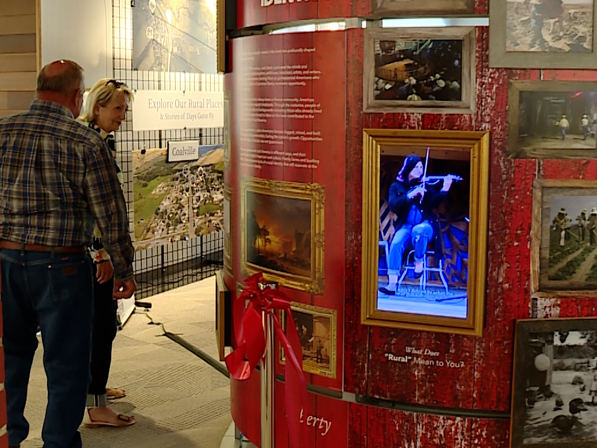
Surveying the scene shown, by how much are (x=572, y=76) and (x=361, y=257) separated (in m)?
0.85

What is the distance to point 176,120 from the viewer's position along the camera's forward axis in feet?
22.3

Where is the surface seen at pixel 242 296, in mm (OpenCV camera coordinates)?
(-137, 176, 2047)

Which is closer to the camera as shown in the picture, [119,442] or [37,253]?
[37,253]

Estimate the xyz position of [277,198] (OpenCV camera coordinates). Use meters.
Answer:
(-0.07, -0.09, 2.87)

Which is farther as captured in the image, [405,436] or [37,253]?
[37,253]

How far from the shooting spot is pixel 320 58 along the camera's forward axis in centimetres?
267

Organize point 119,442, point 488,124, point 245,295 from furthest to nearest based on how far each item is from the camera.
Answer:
1. point 119,442
2. point 488,124
3. point 245,295

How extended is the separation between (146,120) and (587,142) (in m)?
4.46

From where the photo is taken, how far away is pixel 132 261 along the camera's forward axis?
3543 mm

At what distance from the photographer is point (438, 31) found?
8.19 feet

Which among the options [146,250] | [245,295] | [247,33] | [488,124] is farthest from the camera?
[146,250]

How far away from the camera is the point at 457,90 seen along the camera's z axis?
2507 mm

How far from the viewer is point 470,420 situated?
2.65m

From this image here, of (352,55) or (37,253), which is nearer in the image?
(352,55)

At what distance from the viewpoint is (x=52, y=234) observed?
10.9 feet

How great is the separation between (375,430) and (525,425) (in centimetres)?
48

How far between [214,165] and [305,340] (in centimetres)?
463

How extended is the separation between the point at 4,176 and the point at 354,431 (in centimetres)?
171

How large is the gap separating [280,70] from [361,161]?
454 mm

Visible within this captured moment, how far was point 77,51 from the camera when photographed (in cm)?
585

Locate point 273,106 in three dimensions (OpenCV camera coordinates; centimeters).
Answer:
(-8, -40, 285)

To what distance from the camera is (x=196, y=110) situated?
7.02m
